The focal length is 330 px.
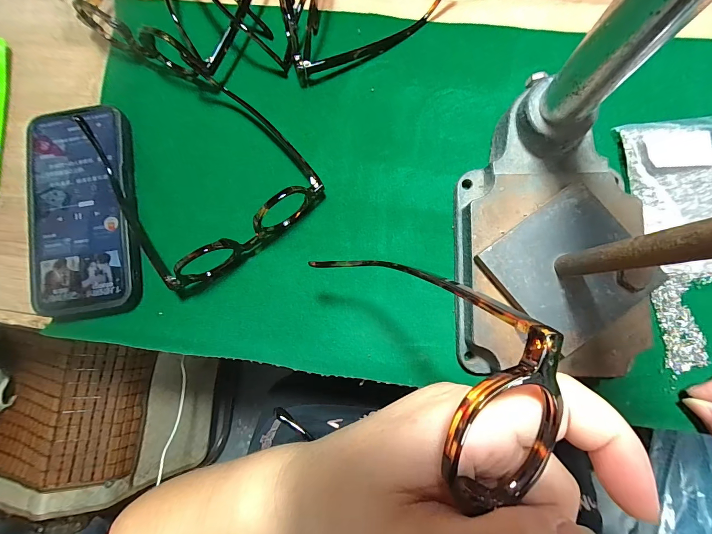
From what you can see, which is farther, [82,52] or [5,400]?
[5,400]

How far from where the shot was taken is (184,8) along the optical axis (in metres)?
0.291

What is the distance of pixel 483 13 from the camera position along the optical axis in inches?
10.49

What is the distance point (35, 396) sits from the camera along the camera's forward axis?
663 millimetres

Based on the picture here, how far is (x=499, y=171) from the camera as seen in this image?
8.83 inches

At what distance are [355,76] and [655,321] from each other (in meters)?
0.290

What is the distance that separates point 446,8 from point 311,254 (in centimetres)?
23.3

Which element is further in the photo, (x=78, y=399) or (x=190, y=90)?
(x=78, y=399)

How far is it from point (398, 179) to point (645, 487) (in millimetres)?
216

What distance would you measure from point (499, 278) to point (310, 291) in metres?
0.136

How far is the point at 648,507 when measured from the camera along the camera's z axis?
0.311 feet

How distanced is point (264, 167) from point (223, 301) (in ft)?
0.375

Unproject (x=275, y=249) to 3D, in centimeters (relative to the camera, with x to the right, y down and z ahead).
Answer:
(-6.4, -1.4, 25.9)

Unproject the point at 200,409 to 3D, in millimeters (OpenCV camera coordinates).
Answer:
(-404, 369, 847)

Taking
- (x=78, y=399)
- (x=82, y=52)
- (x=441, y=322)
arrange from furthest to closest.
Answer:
1. (x=78, y=399)
2. (x=82, y=52)
3. (x=441, y=322)

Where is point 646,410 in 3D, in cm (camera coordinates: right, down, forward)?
(19.7, 9.7, 22.1)

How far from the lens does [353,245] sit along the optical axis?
0.834 feet

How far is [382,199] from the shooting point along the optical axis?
0.840 feet

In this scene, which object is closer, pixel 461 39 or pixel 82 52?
pixel 461 39

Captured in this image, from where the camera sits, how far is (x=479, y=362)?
0.748 ft

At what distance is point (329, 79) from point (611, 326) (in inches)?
10.75

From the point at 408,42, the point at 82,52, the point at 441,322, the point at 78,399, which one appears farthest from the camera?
the point at 78,399

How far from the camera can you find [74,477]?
66.9cm
